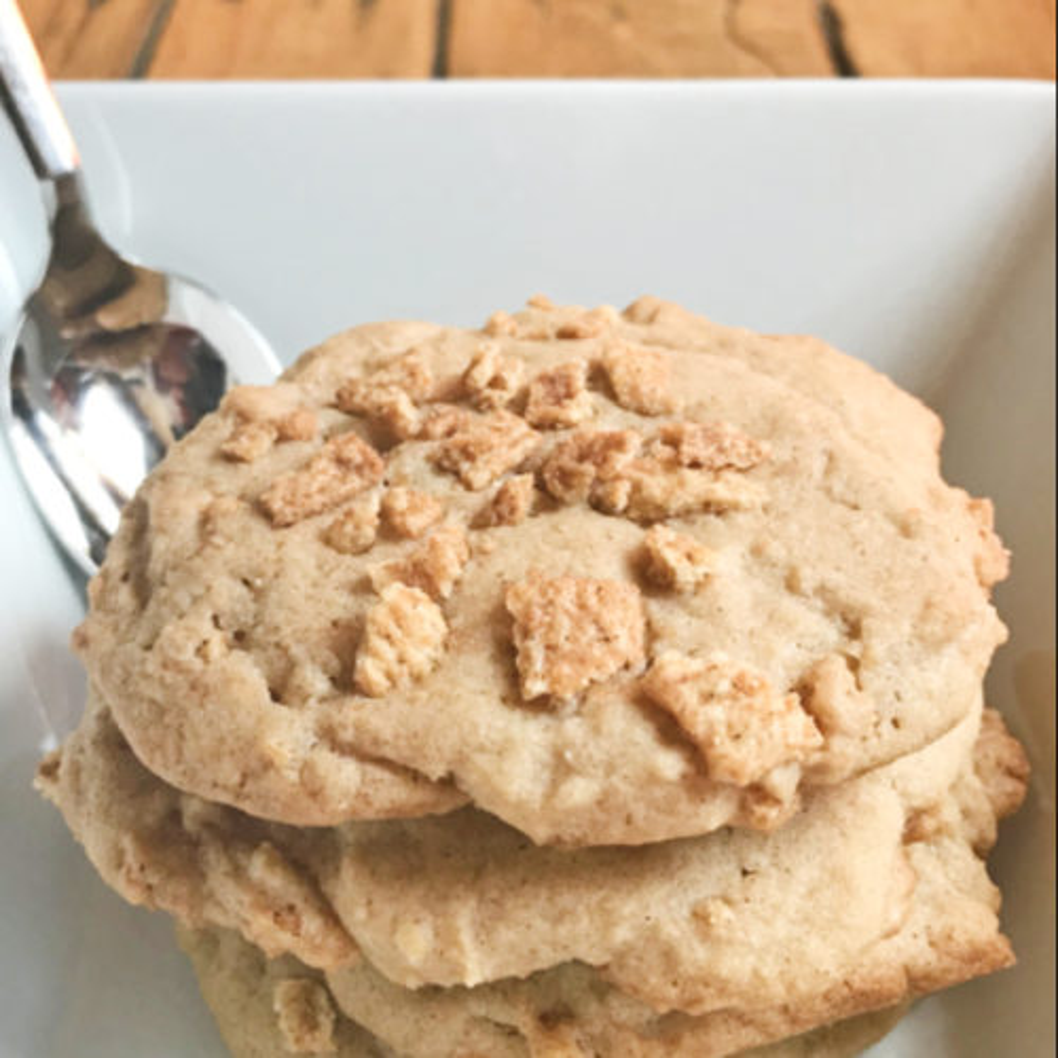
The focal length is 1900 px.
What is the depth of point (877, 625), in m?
0.165
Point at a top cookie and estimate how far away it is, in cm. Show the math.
Pixel: (551, 578)
Endpoints: (94, 604), (1001, 553)
Size in the image = √((1001 - 94)² + (604 - 553)²) = 908 px
Real size ≈ 8.1 cm
Distance = focal length · real size / size in the image = 1900 · 8.1 / 908 = 16.9 cm
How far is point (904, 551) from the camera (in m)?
0.173
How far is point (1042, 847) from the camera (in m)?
0.206
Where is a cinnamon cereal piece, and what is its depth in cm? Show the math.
Pixel: (733, 716)
Endpoints: (650, 667), (805, 758)
Size in the image = √((805 - 650)² + (758 - 667)²) = 180 px
Real size ≈ 1.5 cm
Distance = focal length · real size / size in the image = 1900 · 1.5 / 180 = 15.8 cm
